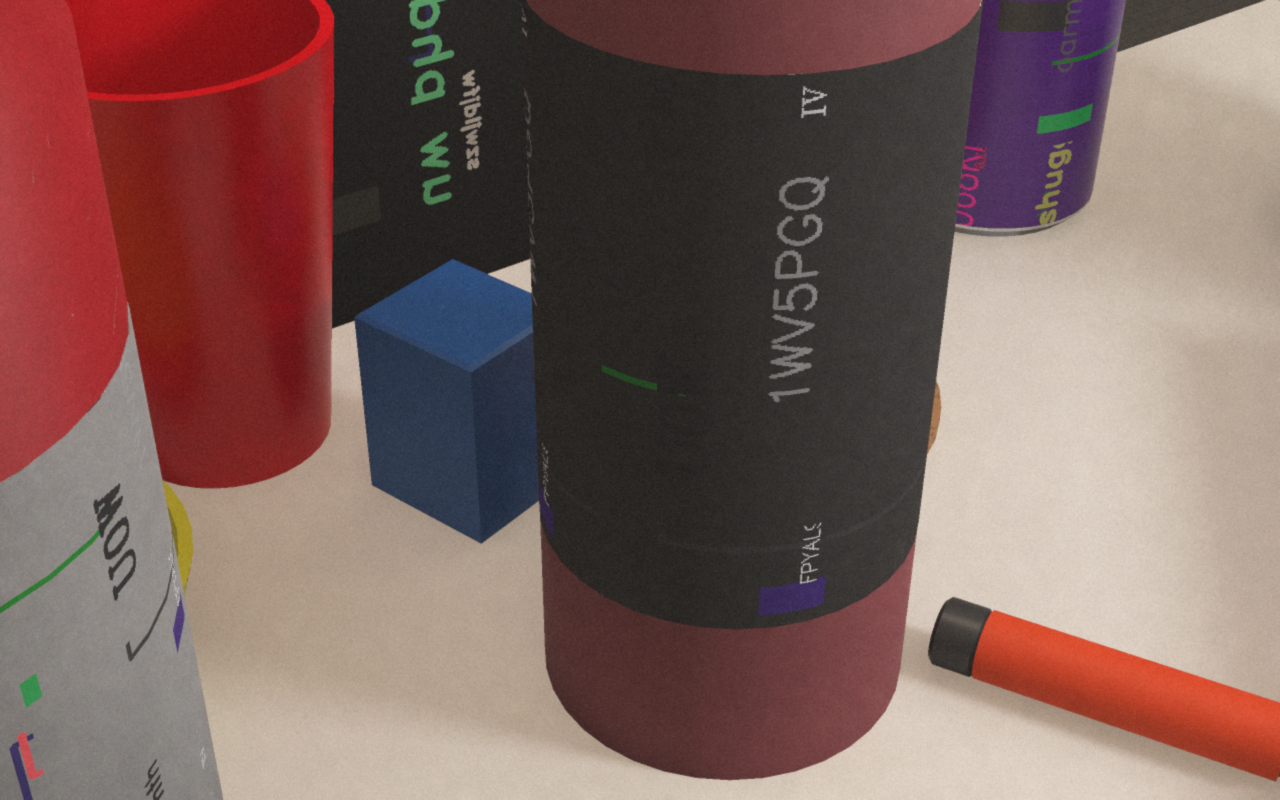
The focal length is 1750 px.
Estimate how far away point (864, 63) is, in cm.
26.1
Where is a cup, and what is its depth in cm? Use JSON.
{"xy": [221, 221], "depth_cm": 37.3}
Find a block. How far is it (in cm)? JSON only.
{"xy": [452, 398], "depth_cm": 38.4}
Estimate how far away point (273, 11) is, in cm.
40.6
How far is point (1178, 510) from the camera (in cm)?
41.5
